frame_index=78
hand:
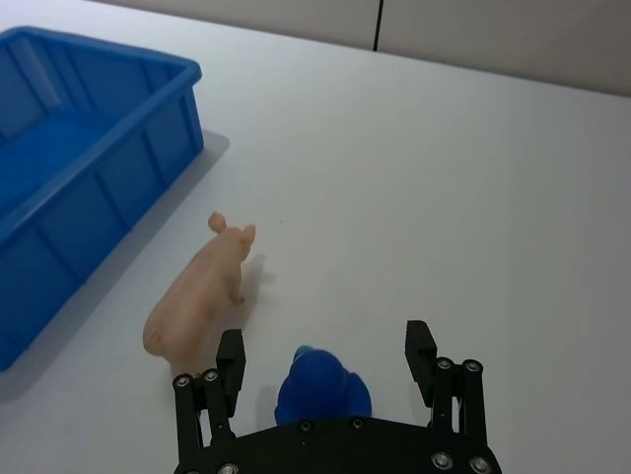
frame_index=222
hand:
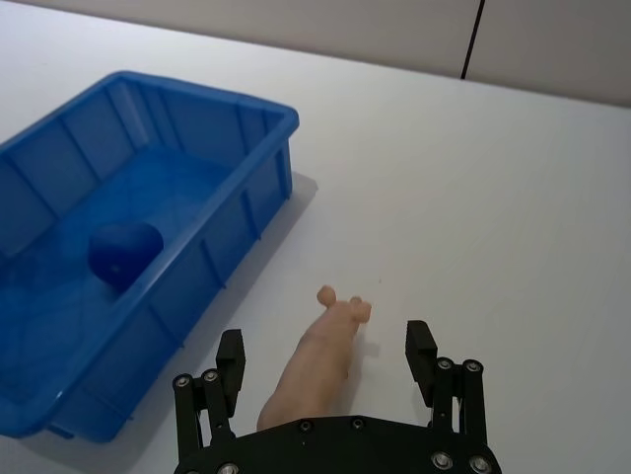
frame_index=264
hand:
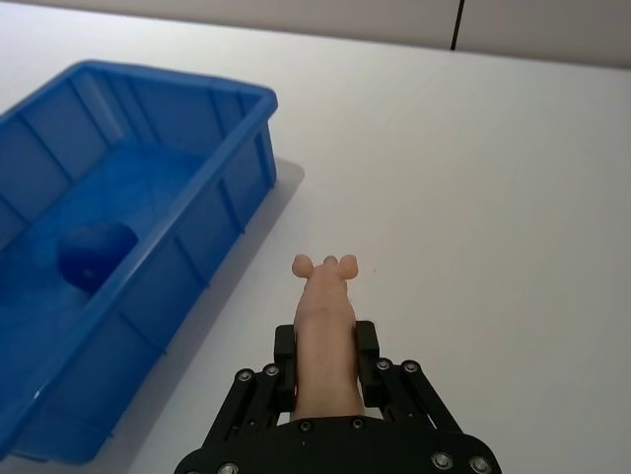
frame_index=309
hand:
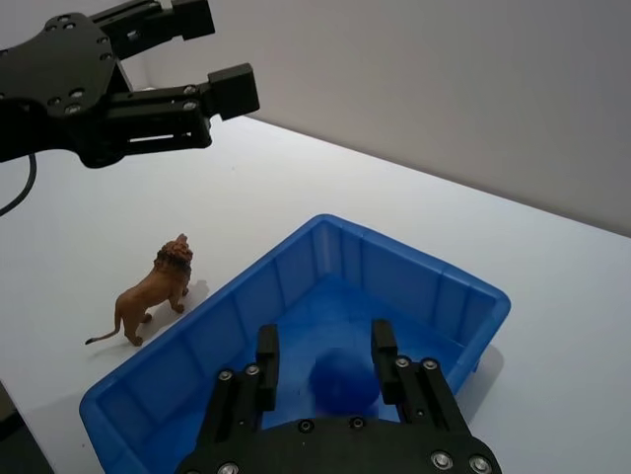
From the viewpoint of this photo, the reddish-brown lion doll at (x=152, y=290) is 0.34 m away.
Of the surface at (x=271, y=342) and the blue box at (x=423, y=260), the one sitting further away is the blue box at (x=423, y=260).
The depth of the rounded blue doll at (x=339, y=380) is 0.31 m.
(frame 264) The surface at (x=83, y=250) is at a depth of 0.22 m.
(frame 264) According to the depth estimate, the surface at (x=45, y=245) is 0.28 m from the camera.
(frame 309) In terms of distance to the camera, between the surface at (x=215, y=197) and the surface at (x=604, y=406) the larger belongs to the surface at (x=215, y=197).
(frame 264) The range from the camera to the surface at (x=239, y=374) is 0.14 m.
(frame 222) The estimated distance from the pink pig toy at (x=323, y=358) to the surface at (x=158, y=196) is 0.22 m.
